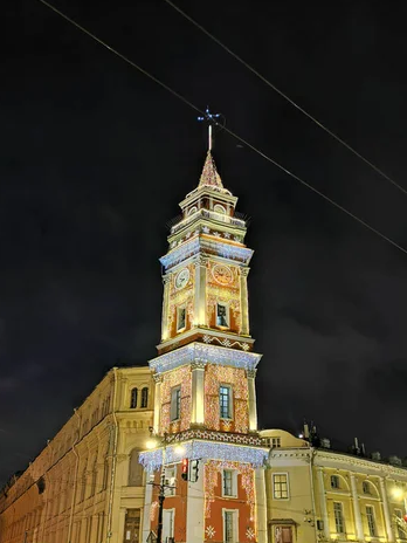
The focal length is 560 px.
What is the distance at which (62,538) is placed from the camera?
50.1 metres

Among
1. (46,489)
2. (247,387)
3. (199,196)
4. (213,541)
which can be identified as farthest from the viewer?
(46,489)

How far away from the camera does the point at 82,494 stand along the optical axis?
45947 mm

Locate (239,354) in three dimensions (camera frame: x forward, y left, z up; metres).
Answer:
(39.32, -2.51, -5.81)

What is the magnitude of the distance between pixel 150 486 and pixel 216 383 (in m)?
8.02

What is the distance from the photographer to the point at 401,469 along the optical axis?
4421 centimetres

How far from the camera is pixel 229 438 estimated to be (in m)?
35.8

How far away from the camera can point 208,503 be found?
110 feet

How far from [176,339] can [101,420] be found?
9858 millimetres

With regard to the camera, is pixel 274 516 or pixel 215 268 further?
pixel 215 268

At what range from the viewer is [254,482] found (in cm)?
3588

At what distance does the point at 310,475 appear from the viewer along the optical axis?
123 ft

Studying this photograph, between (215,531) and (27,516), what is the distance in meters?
46.9

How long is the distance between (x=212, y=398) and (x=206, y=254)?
36.5 ft

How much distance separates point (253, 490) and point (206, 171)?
88.1 ft

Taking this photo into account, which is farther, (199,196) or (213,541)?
(199,196)

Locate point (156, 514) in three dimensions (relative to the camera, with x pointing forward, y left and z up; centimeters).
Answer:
(3481, 299, -1532)

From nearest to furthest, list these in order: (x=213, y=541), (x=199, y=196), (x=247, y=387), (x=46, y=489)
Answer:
(x=213, y=541)
(x=247, y=387)
(x=199, y=196)
(x=46, y=489)

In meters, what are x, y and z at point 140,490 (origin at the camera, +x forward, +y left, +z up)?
(38.14, 4.32, -15.15)

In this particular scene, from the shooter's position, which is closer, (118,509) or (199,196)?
(118,509)

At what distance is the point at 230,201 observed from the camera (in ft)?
156

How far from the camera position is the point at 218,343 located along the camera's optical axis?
39172mm

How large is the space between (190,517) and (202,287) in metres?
15.9
